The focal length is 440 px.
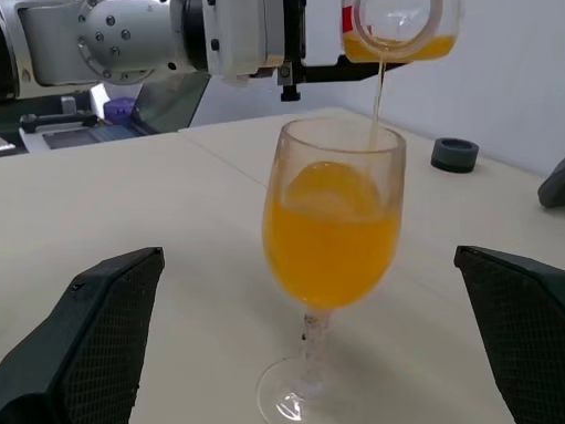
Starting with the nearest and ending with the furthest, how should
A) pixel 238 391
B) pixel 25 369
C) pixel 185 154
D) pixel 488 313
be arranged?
pixel 25 369 → pixel 488 313 → pixel 238 391 → pixel 185 154

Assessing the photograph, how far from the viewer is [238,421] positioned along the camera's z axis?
25.5cm

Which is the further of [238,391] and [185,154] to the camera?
[185,154]

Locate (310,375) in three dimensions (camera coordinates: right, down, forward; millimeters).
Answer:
(16, 97, 259)

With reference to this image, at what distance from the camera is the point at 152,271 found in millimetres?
94

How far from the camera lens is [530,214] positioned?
0.526m

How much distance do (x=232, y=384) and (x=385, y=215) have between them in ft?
0.515

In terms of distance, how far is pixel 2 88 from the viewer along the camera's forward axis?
244mm

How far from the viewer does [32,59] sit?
249mm

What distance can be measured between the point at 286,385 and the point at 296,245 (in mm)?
126

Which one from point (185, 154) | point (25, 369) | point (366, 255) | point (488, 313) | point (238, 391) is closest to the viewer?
point (25, 369)

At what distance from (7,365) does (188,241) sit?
36.8 cm

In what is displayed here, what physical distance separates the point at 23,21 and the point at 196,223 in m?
0.253

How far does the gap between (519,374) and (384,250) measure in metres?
0.124

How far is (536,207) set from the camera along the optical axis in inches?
21.40

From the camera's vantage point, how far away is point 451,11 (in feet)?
0.615

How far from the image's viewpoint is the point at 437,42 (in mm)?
195

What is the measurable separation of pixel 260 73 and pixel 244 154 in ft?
1.313

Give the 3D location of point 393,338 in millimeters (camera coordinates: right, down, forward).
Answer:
(81, 93, 323)

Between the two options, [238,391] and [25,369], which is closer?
[25,369]

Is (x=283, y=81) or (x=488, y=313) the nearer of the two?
(x=488, y=313)

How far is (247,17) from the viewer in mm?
227

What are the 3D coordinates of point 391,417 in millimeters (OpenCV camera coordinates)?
(66, 124, 263)
